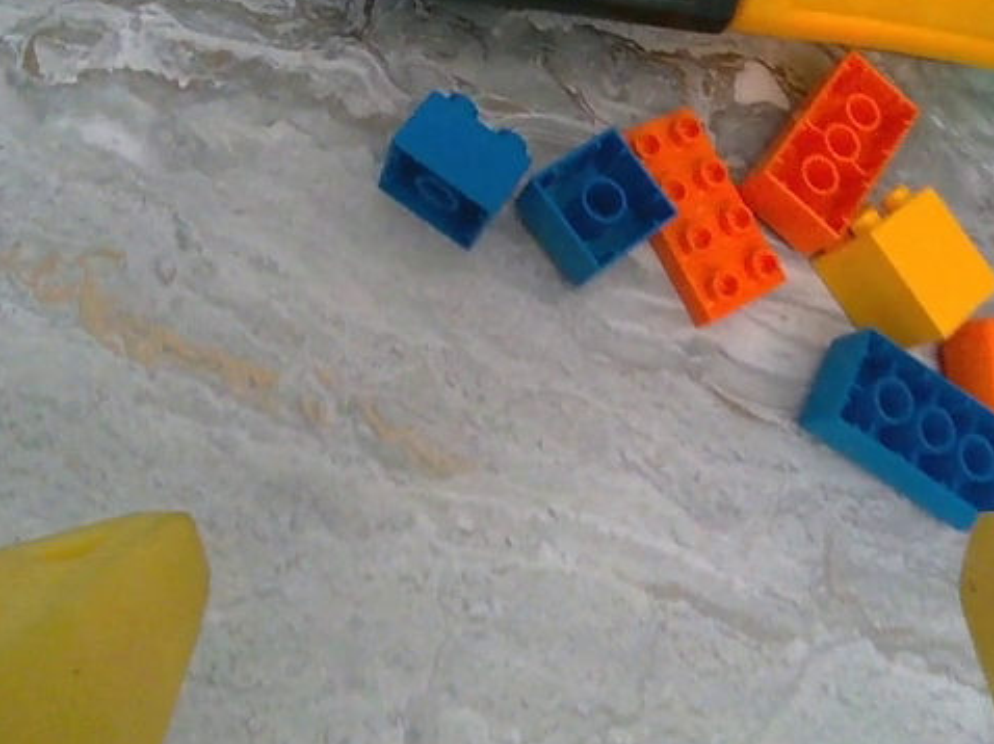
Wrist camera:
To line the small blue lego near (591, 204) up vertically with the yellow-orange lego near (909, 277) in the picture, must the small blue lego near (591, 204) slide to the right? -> yes
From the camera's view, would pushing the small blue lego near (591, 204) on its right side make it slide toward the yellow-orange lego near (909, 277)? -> no
